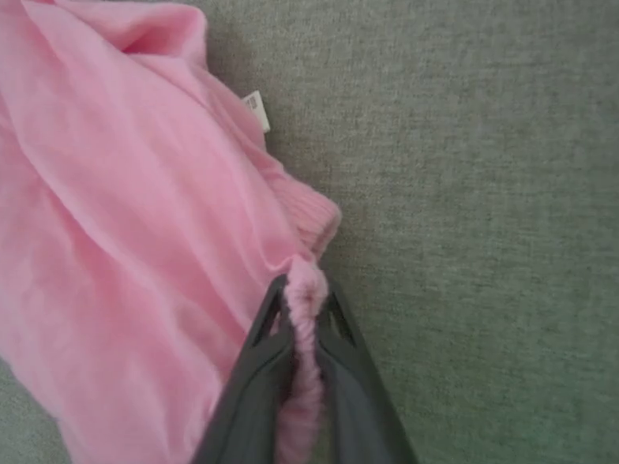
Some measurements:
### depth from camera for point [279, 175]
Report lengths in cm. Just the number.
12.4

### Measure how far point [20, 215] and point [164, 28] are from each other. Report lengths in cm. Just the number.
9.9

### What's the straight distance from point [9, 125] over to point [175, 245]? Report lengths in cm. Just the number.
12.2

